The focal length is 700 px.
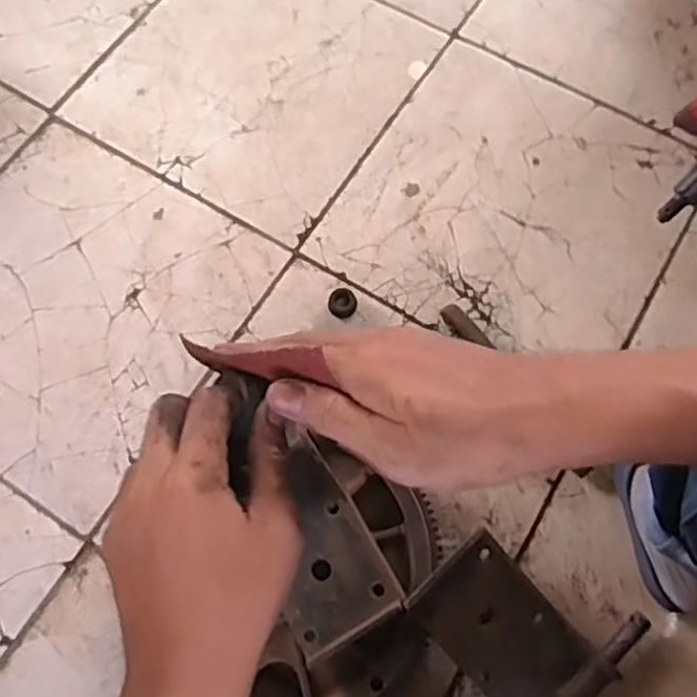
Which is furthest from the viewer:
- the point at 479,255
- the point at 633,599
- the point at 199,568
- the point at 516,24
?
the point at 516,24

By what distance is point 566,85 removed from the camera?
93.2 centimetres

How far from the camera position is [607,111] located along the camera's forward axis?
2.995ft

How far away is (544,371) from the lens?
28.8 centimetres

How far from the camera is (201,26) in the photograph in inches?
39.04

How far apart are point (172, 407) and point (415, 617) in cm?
44.2

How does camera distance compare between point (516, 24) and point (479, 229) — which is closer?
point (479, 229)

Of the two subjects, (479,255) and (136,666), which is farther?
(479,255)

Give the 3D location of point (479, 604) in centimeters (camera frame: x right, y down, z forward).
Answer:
(13.0, 25.0, 69.0)

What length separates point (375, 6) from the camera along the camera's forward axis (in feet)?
3.232

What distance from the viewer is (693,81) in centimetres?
91.8

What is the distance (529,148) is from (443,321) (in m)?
0.278

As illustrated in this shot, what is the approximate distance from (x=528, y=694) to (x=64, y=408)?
0.590 m

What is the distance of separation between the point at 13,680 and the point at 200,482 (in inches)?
23.77

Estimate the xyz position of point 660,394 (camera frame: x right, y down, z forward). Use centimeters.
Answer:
(12.5, 1.8, 27.2)

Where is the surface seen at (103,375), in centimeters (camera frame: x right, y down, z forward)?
(-28.9, 3.0, 84.1)

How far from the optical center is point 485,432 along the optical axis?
27.8 cm

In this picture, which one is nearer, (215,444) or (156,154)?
(215,444)

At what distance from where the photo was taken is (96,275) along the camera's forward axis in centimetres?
88.6

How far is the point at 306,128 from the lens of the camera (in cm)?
92.4

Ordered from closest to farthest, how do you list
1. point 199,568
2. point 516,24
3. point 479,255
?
point 199,568 < point 479,255 < point 516,24

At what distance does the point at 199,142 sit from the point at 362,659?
26.12 inches

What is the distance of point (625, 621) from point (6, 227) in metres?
0.864
